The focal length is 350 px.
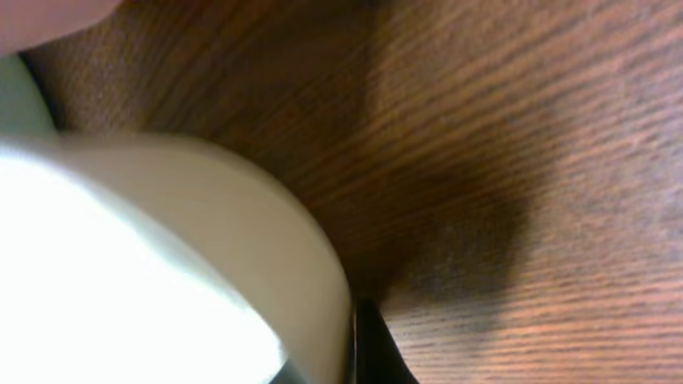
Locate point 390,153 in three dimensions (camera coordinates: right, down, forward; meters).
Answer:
(0.011, -0.008, 0.075)

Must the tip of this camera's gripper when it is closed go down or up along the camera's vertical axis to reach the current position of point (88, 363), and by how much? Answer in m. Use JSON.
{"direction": "down", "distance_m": 0.022}

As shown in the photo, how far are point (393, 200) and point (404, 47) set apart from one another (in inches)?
1.29

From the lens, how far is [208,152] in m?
0.096

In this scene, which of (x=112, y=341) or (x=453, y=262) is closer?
(x=453, y=262)

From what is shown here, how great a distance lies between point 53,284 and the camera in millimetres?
104

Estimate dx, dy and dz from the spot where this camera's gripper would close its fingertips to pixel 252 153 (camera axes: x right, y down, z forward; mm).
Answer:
(-23, -45, 0)

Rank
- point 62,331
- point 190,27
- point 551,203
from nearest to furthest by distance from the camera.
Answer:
point 551,203 < point 190,27 < point 62,331

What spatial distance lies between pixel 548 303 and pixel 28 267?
13.9 centimetres

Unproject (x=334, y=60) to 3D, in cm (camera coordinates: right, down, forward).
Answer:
(-0.1, -2.7, 7.2)

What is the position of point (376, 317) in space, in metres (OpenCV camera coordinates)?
(0.009, 0.029, 0.079)

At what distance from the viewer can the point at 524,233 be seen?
69mm

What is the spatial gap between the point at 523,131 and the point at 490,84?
1.0 cm

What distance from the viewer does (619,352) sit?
7.0 centimetres

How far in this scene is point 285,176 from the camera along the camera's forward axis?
0.093 metres

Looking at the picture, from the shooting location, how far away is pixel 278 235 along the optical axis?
0.080 metres

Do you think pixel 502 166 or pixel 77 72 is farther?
pixel 77 72

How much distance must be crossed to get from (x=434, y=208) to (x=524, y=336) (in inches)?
1.45

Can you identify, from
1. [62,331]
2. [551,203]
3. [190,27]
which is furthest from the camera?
[62,331]

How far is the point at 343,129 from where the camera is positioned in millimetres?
78

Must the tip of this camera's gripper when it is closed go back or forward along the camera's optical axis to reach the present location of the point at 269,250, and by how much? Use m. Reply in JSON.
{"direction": "back", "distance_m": 0.019}

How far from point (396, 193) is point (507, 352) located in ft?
0.156

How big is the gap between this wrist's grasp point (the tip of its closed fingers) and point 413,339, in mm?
22

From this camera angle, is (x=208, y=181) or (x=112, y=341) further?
(x=112, y=341)

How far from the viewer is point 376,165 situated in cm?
7.8

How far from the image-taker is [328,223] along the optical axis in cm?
9.3

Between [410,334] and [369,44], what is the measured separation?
0.249 ft
